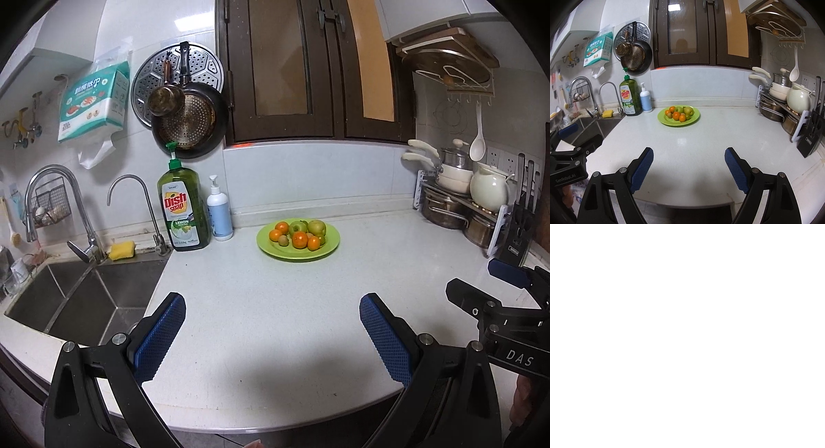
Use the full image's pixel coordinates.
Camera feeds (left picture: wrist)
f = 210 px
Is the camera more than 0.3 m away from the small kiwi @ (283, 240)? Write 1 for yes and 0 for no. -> 1
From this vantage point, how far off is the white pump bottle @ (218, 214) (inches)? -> That's 22.0 in.
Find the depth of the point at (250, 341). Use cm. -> It's 30.1 cm away.
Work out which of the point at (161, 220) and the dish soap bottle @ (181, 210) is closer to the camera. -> Pretty sure it's the dish soap bottle @ (181, 210).
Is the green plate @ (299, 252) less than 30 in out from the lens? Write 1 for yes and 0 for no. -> 1
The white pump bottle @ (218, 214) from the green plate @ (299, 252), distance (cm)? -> Just about 23.7 cm.
